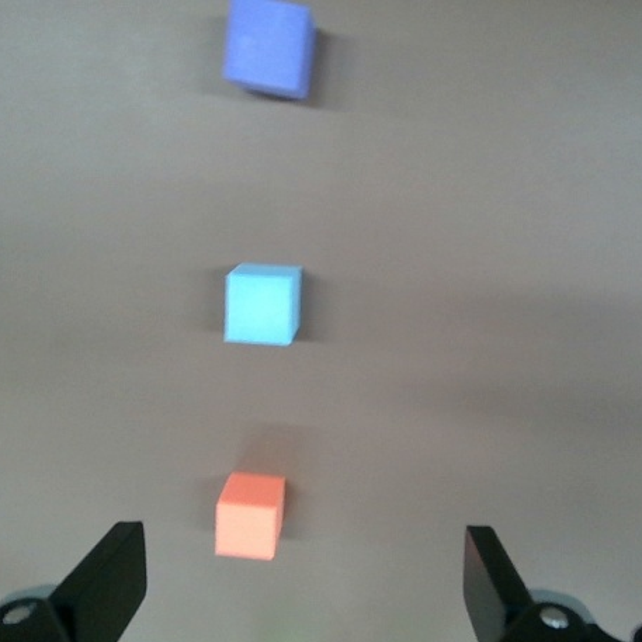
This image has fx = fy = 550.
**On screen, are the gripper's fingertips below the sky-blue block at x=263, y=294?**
Yes

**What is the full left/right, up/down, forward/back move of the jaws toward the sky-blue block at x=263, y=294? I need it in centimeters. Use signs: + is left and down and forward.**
5.9, -6.2, 32.4

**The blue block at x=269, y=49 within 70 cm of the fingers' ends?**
Yes

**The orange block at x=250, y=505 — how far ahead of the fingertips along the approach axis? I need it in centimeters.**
37.7

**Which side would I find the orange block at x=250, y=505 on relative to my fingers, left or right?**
left

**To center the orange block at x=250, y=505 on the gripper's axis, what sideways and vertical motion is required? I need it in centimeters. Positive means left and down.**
8.3, 15.4

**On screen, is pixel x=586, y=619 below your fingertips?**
Yes

